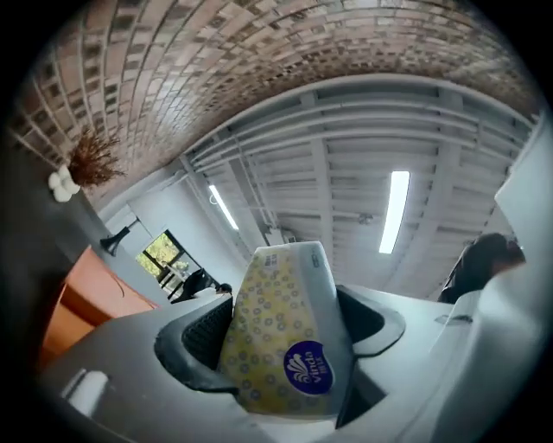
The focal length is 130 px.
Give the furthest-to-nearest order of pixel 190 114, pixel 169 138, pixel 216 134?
pixel 216 134
pixel 169 138
pixel 190 114

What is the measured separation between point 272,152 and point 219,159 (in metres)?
0.891

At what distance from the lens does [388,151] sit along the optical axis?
1104 millimetres

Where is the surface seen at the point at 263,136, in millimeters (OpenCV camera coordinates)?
(-173, -994, 1311)

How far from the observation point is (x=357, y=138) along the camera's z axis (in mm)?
1196

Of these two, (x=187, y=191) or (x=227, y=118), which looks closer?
(x=227, y=118)

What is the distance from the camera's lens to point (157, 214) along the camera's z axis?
7.147 ft

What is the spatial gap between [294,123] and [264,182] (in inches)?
46.27

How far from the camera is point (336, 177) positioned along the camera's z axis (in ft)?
5.246

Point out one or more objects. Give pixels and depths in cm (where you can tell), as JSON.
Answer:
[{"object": "ceiling strip light", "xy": [394, 211], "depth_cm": 113.5}, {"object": "small window", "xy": [162, 253]}, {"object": "brick wall", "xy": [259, 69]}, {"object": "tissue pack", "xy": [281, 346]}]

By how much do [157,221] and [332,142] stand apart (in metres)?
3.444

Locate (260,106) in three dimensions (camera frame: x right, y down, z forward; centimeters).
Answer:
(-18.2, -119.6, 106.1)

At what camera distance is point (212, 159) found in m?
2.015

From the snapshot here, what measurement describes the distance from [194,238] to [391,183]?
146.49 inches

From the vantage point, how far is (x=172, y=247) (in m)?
2.473

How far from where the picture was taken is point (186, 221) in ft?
8.794

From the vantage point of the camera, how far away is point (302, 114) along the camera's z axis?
39.91 inches

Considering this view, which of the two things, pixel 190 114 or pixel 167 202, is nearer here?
pixel 190 114
